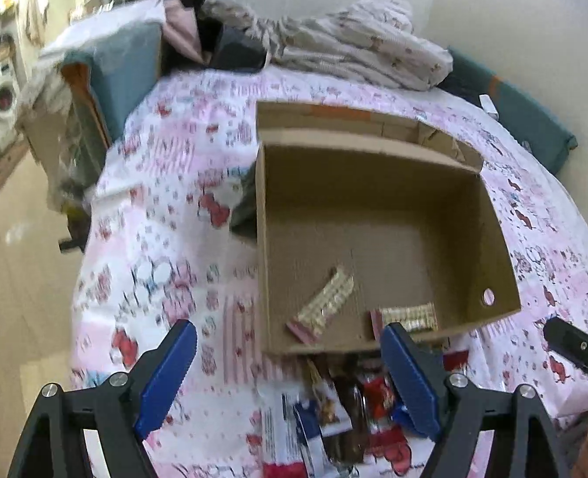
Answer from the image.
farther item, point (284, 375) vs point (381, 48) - Point (381, 48).
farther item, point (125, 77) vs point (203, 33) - Point (203, 33).
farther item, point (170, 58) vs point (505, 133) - Point (505, 133).
